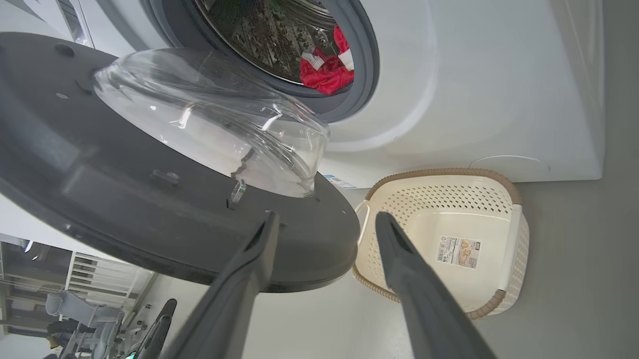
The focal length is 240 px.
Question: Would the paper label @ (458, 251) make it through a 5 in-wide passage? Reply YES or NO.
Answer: YES

